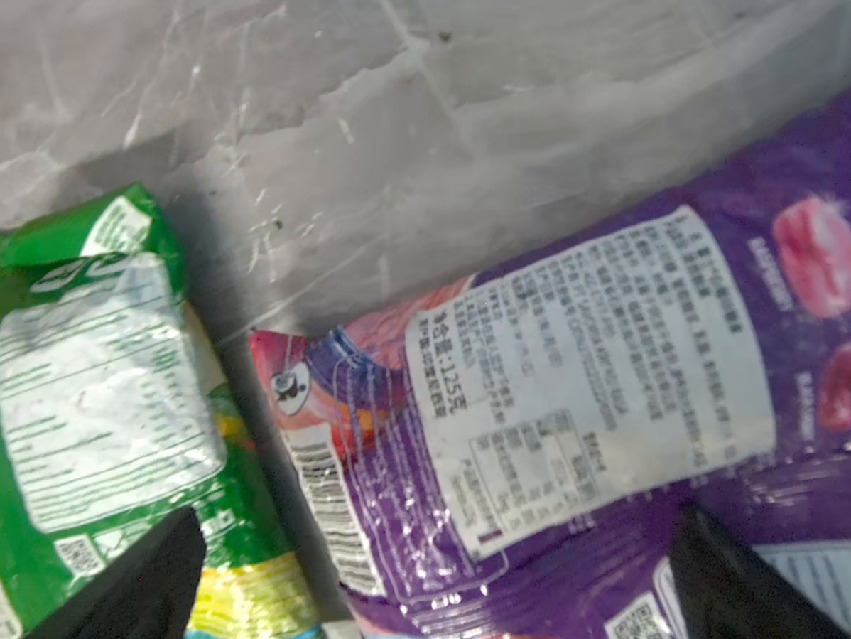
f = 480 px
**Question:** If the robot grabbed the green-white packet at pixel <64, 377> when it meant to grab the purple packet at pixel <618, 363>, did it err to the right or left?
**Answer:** left

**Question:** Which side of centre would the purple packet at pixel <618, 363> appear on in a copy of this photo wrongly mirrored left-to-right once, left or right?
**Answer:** left

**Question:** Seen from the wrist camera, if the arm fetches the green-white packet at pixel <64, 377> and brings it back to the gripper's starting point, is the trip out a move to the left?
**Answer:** yes

